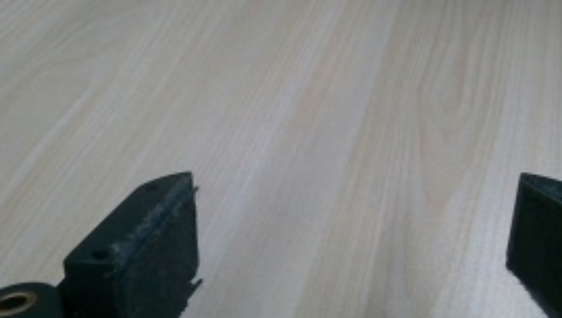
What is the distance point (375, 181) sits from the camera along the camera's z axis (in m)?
0.176

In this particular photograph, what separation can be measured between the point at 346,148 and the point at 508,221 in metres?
0.069

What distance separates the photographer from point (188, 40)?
0.232m

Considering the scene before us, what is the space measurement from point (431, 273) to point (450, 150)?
5.7 cm

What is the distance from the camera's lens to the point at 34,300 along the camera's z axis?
0.218 feet

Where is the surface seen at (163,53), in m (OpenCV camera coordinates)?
(-0.057, -0.052, 0.227)

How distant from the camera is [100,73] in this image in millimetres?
220

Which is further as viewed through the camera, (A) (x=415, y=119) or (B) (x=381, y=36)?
(B) (x=381, y=36)

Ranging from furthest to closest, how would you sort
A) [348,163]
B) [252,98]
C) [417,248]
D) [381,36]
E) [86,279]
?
[381,36] > [252,98] > [348,163] > [417,248] > [86,279]

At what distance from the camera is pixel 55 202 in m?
0.177

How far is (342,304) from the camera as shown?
0.483ft

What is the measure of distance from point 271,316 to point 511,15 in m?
0.203

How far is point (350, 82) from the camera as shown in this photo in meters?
0.210

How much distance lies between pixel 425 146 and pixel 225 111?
8.8 cm

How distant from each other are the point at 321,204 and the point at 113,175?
83 millimetres

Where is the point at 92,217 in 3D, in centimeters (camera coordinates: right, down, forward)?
(-6.9, 2.2, 17.2)

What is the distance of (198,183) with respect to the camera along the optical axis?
0.179 m

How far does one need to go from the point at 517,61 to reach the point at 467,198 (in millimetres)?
90

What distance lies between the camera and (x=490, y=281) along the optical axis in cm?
14.9

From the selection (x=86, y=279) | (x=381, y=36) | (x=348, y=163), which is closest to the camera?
(x=86, y=279)

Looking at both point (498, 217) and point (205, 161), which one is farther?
point (205, 161)

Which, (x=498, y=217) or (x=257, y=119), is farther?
(x=257, y=119)

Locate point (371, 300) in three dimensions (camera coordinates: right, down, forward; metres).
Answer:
(0.030, 0.047, 0.147)
